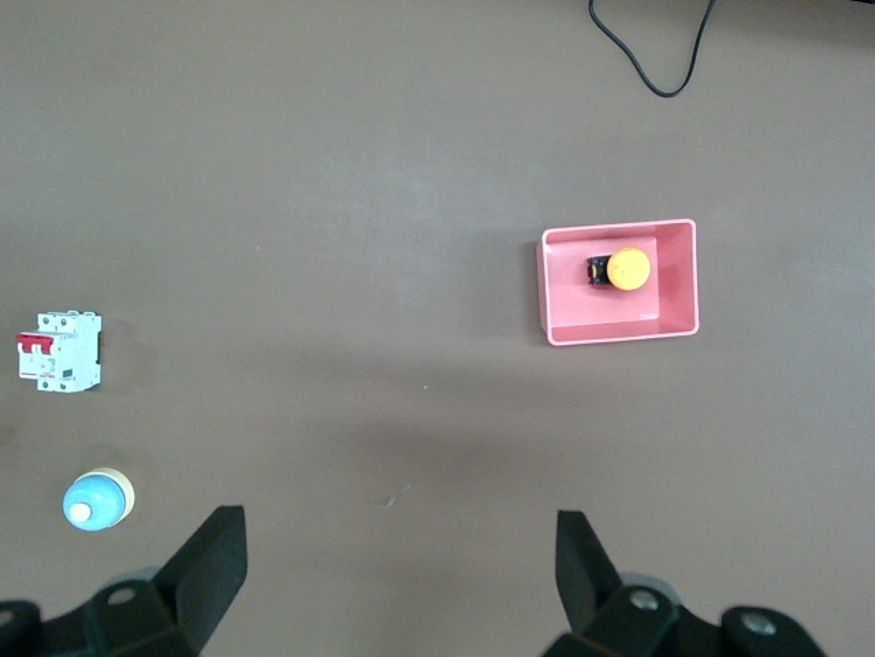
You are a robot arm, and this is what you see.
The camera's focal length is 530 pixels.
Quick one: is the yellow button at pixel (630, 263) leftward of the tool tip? no
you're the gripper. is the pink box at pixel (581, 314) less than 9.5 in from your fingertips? no
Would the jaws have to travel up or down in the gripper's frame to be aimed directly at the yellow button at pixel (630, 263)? up
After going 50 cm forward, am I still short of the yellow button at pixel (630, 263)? no
